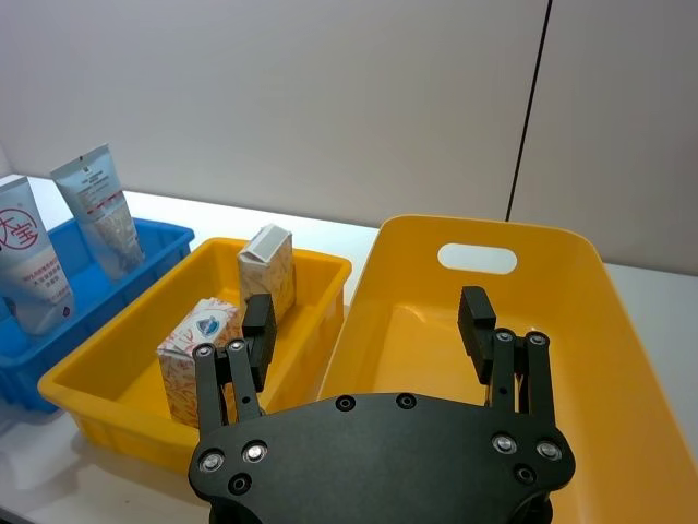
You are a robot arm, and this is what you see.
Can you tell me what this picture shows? A black two-fingered gripper hovers over a white table with two yellow bins and a blue one, some of them holding small patterned boxes and squeeze tubes.
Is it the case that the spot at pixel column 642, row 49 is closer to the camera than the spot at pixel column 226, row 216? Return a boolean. True
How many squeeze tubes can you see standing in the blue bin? Two tubes
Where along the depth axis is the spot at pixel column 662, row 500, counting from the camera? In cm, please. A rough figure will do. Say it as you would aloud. Twenty-four centimetres.
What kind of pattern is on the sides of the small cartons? They have a pale background covered in an orange-brown, leaf-like or streaky pattern.
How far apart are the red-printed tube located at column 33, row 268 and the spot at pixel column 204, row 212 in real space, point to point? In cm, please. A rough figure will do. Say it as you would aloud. Thirty-five centimetres.
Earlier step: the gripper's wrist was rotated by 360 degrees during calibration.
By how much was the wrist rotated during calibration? The wrist was rotated by 360 degrees.
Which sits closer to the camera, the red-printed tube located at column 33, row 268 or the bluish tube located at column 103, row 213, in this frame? The red-printed tube.
